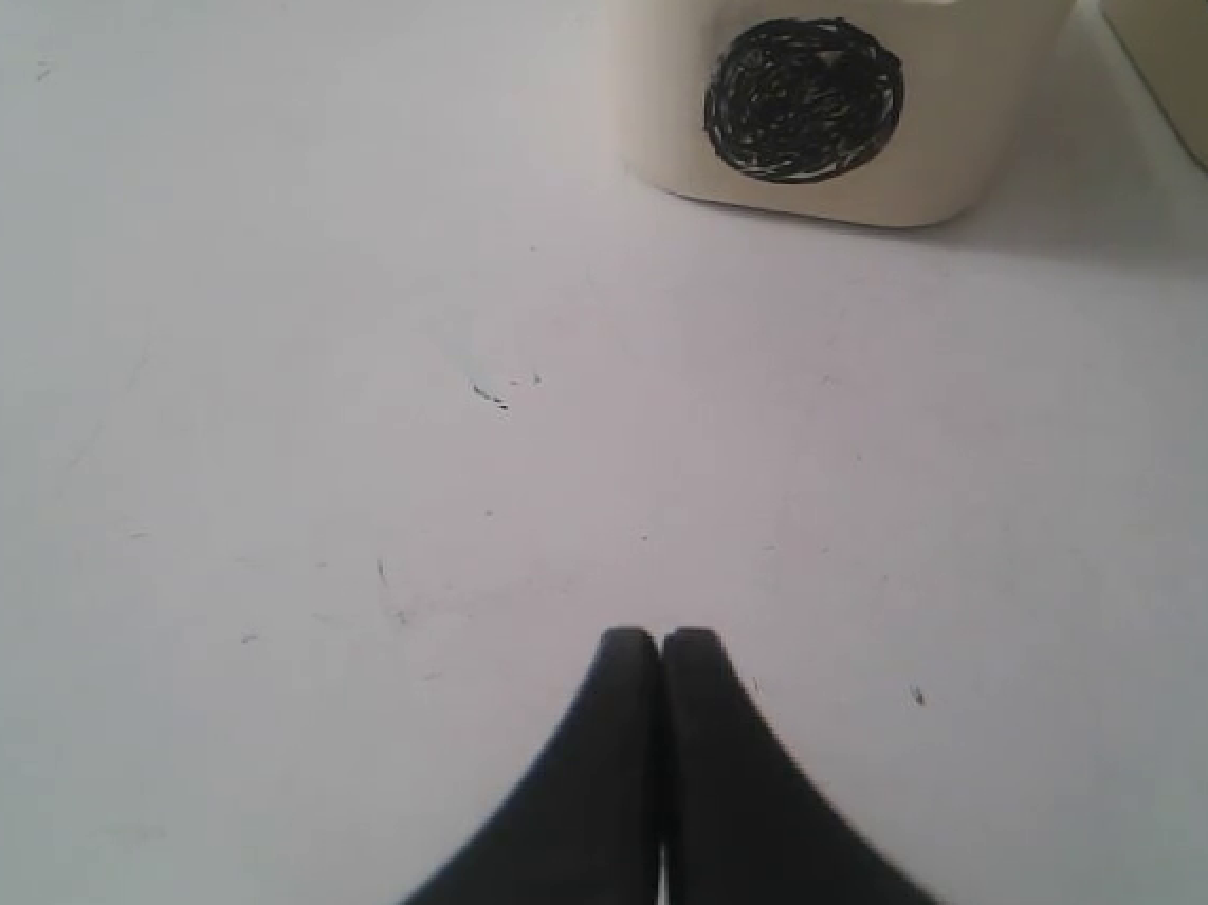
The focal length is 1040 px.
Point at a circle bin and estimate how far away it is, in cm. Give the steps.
Position in the image: (817, 115)
Edges: (612, 96), (1025, 96)
Span in the image = 1025 - 612 = 413 px
True span: about 11.1 cm
Distance from the camera = focal length * true span / span in the image = 1040 * 11.1 / 413 = 28.0 cm
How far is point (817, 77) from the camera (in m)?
0.26
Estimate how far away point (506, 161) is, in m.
0.33
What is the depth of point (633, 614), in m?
0.23
